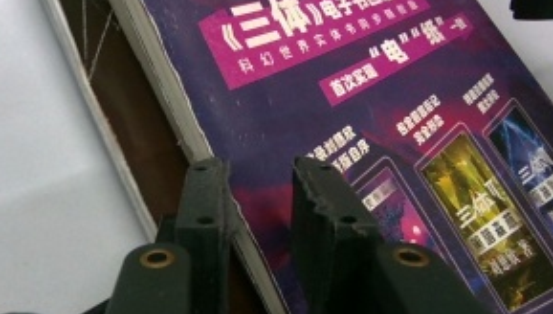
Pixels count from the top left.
Camera distance of point <446, 16>? 19.5 centimetres
the depth at point <345, 96>? 12.9 centimetres
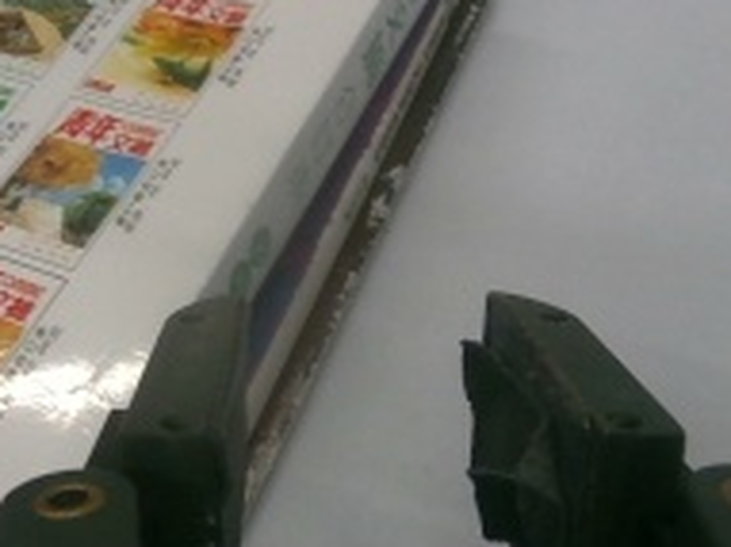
Camera distance of point <200, 510>? 7.1 centimetres
the depth at point <484, 112>? 19.3 centimetres
